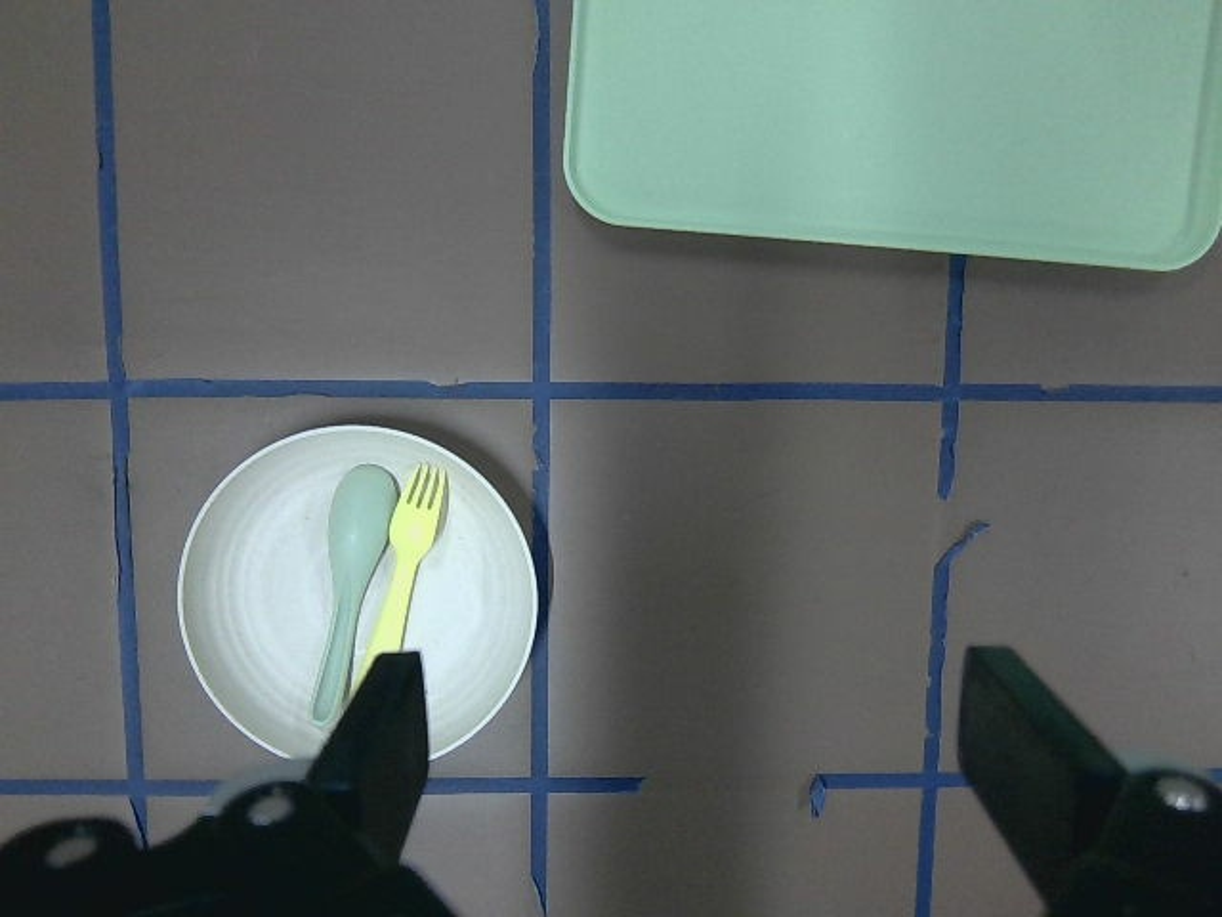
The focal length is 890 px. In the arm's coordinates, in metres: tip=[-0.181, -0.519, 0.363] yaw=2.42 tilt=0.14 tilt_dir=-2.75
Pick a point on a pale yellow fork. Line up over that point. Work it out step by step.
Pale yellow fork: at (417, 511)
Going straight down, the gripper lands at: (622, 474)
Offset right in the picture ≈ -0.114 m
Offset up in the picture ≈ -0.017 m
Picture right, in the arm's axes = (cos(yaw), sin(yaw)) = (cos(2.42), sin(2.42)) = (-0.751, 0.661)
Picture up, in the arm's axes = (-sin(yaw), cos(yaw)) = (-0.661, -0.751)
Move = offset right * picture right + offset up * picture up = -0.114 * (-0.751, 0.661) + (-0.017) * (-0.661, -0.751) = (0.097, -0.063) m
Goal = tip + move = (-0.181, -0.519) + (0.097, -0.063) = (-0.084, -0.582) m
Length of the move = sqrt(0.097^2 + (-0.063)^2) = 0.116 m
Lined up before moving (within 0.02 m)? 0.116 >= 0.02, so no
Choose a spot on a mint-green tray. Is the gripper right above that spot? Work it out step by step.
Mint-green tray: at (1007, 128)
Going straight down, the gripper lands at: (622, 474)
Offset right in the picture ≈ 0.216 m
Offset up in the picture ≈ 0.189 m
Picture right, in the arm's axes = (cos(yaw), sin(yaw)) = (cos(2.42), sin(2.42)) = (-0.751, 0.661)
Picture up, in the arm's axes = (-sin(yaw), cos(yaw)) = (-0.661, -0.751)
Move = offset right * picture right + offset up * picture up = 0.216 * (-0.751, 0.661) + 0.189 * (-0.661, -0.751) = (-0.287, 0.001) m
Goal = tip + move = (-0.181, -0.519) + (-0.287, 0.001) = (-0.468, -0.518) m
Length of the move = sqrt((-0.287)^2 + 0.001^2) = 0.287 m
Lined up (within 0.02 m)? 0.287 >= 0.02, so no
